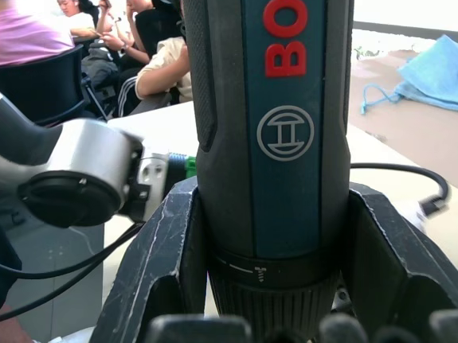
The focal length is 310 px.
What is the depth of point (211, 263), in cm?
7.8
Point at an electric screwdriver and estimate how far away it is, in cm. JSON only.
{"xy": [269, 22], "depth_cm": 5.7}
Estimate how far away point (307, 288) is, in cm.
7.5
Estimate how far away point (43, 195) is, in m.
0.225
